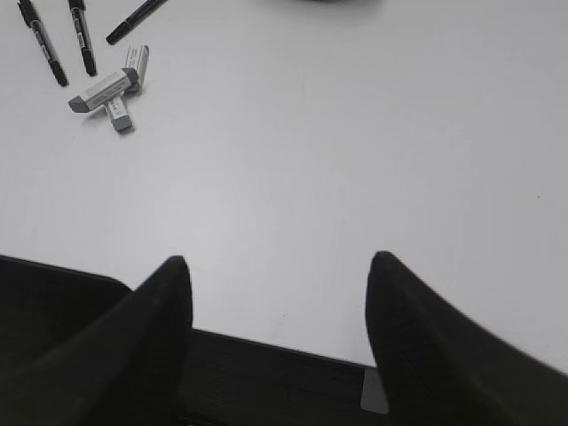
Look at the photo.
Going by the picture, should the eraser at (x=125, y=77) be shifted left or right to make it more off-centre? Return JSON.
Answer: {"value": "left"}
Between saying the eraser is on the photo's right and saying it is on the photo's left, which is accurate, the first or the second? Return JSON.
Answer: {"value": "the second"}
